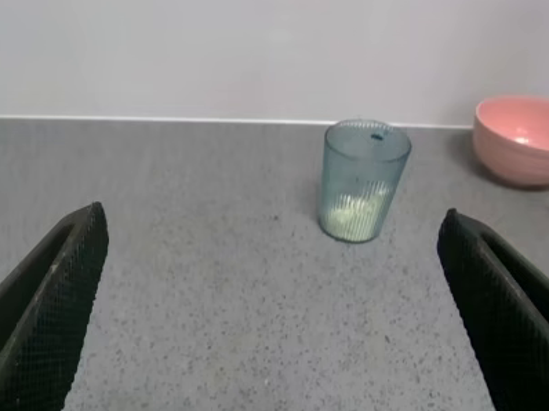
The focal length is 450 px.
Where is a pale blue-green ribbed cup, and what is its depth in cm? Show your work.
Location: (368, 146)
Edge pixels: (360, 241), (369, 120)
Apparent size = √((369 − 360)² + (241 − 120)²) = 121 px
True size ≈ 12.8 cm
Distance from the camera = focal length × true size ÷ apparent size = 450 × 12.8 ÷ 121 = 47.6 cm
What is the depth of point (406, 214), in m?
0.522
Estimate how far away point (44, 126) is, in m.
0.695
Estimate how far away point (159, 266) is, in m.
0.462
